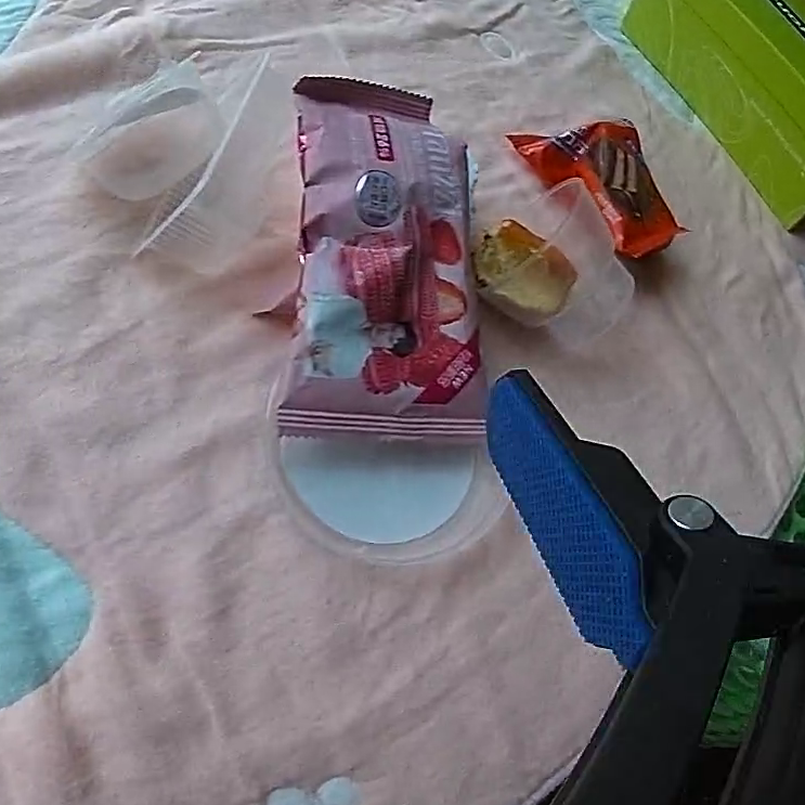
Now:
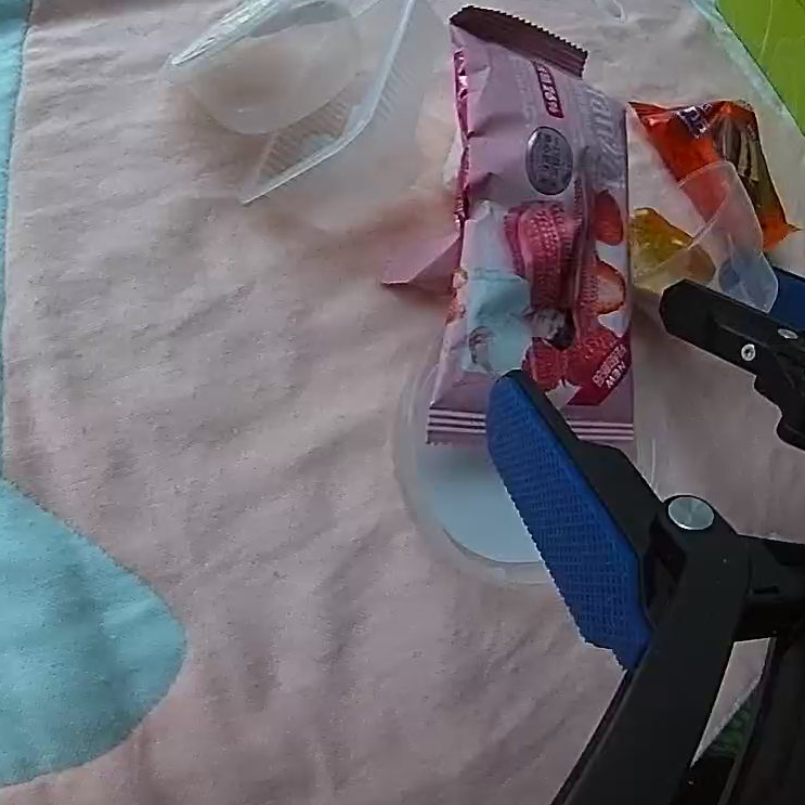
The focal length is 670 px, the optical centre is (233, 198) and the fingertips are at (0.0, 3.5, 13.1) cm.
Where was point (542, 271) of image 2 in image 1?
[374, 291]
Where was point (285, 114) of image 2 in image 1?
[161, 182]
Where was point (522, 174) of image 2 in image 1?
[353, 212]
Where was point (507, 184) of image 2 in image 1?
[341, 222]
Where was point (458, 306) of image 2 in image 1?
[299, 324]
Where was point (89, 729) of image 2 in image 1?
[15, 672]
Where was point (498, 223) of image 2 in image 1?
[334, 254]
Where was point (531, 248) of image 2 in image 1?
[363, 273]
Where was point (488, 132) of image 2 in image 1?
[322, 180]
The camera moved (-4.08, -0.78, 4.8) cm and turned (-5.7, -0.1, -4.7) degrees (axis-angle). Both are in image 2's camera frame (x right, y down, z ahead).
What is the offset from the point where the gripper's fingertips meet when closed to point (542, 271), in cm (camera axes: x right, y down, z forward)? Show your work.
Match in image 1: (374, 291)
Lens distortion: too large to triangulate
Depth ~ 17.2 cm
Right of the camera ~ 8.6 cm
Down from the camera ~ 2.0 cm
Offset = (right, down, depth) - fingertips = (8.6, 2.0, 17.2) - (0.0, 3.5, 13.1) = (8.6, -1.5, 4.1) cm
Between the fingers? no
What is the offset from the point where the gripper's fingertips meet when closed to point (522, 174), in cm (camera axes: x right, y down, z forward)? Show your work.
Match in image 1: (353, 212)
Lens distortion: too large to triangulate
Depth ~ 17.5 cm
Right of the camera ~ 8.1 cm
Down from the camera ~ -0.7 cm
Offset = (right, down, depth) - fingertips = (8.1, -0.7, 17.5) - (0.0, 3.5, 13.1) = (8.1, -4.2, 4.4) cm
Between the fingers? no
